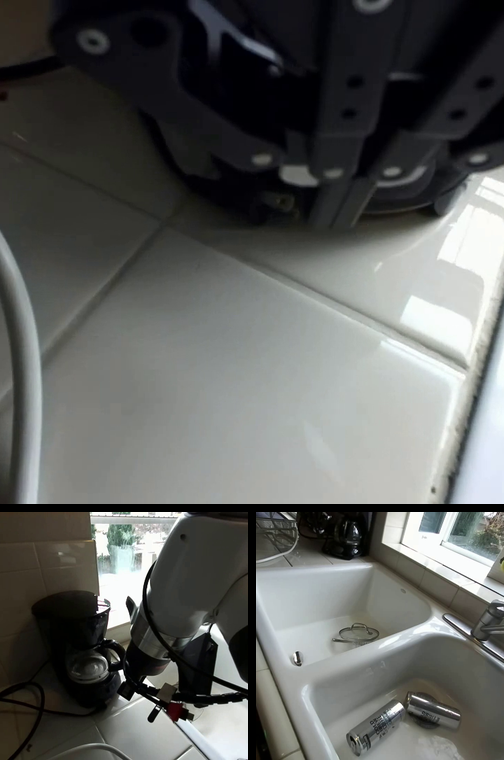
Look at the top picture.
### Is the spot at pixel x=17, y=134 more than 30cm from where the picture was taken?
no

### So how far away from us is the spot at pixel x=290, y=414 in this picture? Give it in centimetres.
Its depth is about 15.5cm.

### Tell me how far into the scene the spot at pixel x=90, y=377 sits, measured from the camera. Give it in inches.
The spot at pixel x=90, y=377 sits about 6.1in away.

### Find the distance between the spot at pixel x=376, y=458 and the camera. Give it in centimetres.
Roughly 15.1cm from the viewpoint.

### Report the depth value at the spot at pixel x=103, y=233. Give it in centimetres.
Approximately 18.4cm.

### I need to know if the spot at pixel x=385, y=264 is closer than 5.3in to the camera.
no

